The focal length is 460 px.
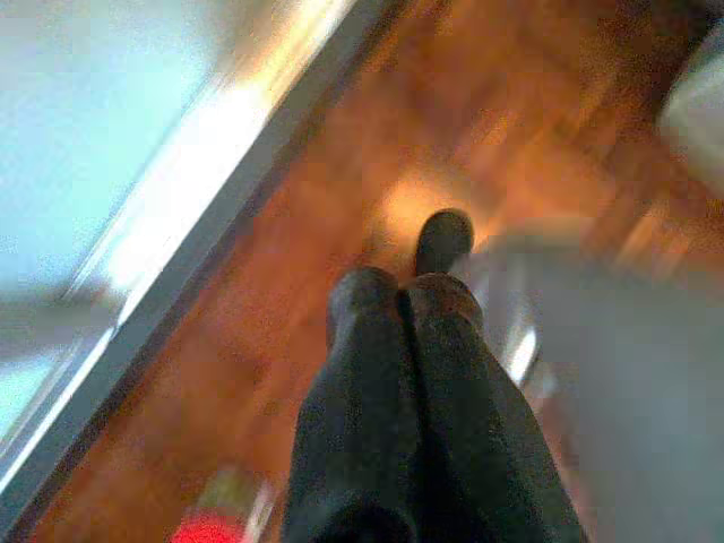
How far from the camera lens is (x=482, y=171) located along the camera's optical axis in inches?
24.61

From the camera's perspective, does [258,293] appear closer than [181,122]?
No

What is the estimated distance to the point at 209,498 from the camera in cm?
63.6

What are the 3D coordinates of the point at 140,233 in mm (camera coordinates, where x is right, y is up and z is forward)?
(-275, 45, 562)

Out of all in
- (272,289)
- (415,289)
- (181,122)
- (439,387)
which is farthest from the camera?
(272,289)

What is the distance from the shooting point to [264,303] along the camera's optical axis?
0.623 meters

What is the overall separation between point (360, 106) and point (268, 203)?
0.591ft

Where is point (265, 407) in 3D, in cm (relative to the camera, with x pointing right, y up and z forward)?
(-13.7, -18.7, 62.6)

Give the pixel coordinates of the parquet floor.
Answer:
[341, 227]

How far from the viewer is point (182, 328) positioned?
62.9cm

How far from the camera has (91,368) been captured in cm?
58.7

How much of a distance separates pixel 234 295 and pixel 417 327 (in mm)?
581

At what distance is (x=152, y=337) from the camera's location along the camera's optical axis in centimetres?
60.8

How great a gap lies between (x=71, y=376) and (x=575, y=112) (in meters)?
0.744

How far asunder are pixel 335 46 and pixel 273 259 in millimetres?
286

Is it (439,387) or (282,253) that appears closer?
(439,387)

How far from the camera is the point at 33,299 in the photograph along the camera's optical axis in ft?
1.633

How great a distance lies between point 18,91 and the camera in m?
0.323
